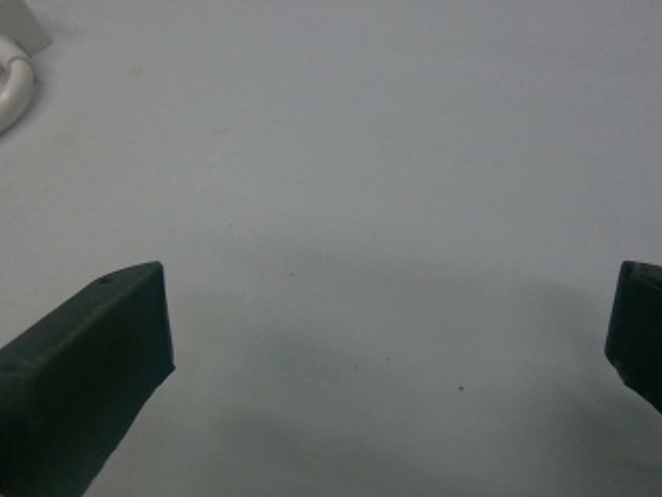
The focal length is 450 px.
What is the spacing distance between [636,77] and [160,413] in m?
0.196

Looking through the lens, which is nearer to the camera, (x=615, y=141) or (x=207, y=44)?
(x=615, y=141)

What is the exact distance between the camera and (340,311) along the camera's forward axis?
12.1cm

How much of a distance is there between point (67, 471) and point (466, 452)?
0.078 metres

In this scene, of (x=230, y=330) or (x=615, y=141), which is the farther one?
(x=615, y=141)

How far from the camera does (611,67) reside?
17.0cm

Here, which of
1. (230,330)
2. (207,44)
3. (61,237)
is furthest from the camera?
(207,44)

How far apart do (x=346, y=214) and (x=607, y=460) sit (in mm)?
91

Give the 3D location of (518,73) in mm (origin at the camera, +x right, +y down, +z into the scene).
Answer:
(73, -68, 172)

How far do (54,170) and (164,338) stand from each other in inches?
4.31

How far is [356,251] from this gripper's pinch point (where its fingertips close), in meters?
0.021

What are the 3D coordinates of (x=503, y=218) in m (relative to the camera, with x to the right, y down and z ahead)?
(0.052, -0.009, 0.134)

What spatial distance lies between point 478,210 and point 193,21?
16.2 centimetres

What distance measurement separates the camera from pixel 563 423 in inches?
3.97

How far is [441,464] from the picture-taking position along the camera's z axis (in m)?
0.098

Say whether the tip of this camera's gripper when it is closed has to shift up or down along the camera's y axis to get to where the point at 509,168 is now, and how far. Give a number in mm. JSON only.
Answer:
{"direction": "up", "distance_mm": 32}

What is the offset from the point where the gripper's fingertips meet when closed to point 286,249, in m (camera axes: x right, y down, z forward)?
(-0.025, -0.006, 0.022)

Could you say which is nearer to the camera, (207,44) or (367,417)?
(367,417)

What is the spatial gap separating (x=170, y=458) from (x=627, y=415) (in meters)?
0.106

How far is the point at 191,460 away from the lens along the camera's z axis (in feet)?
0.339

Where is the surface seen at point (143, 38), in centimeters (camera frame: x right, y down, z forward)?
(-8.5, -9.5, 20.5)

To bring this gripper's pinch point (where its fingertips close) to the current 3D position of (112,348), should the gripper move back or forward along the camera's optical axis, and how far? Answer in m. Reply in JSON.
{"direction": "back", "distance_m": 0.041}

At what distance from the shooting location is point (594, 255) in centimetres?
12.4

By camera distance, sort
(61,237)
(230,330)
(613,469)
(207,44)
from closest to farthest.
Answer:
(613,469) < (230,330) < (61,237) < (207,44)

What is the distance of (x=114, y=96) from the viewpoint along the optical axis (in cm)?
18.3

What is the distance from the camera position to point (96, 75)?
192mm

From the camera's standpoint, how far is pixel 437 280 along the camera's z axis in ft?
0.407
